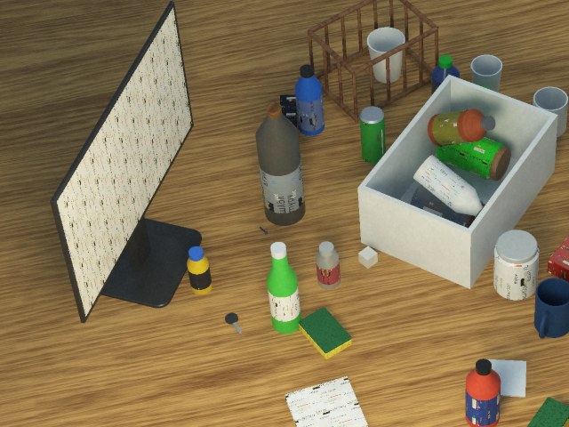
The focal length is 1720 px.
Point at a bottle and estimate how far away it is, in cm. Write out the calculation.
Pixel: (483, 395)
Endpoints: (466, 392), (500, 392)
Size in the image = 500 - 466 = 34 px
True size ≈ 6.3 cm
Depth = focal length · true size / size in the image = 1720 · 6.3 / 34 = 318.7 cm
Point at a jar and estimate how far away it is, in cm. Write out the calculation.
Pixel: (477, 157)
Endpoints: (452, 145), (507, 166)
Size in the image = √((507 - 452)² + (166 - 145)²) = 59 px
True size ≈ 12.6 cm
Depth = focal length · true size / size in the image = 1720 · 12.6 / 59 = 367.3 cm
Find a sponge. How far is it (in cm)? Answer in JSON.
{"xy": [324, 333], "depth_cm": 343.7}
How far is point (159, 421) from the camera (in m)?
3.352
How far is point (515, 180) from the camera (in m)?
3.510
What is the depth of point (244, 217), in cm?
369.7
